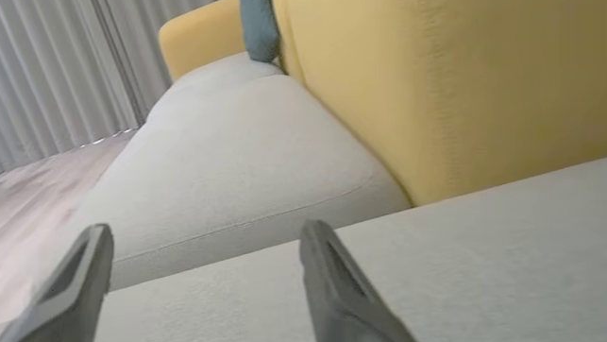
nearer the camera, point [113, 196] or point [144, 225]	point [144, 225]
nearer the camera, point [86, 31] or point [459, 25]	point [459, 25]
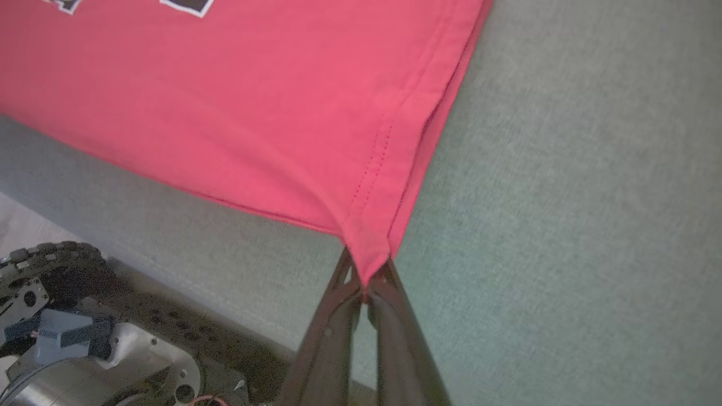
nearer the camera, point [58, 54] or point [195, 348]	point [58, 54]
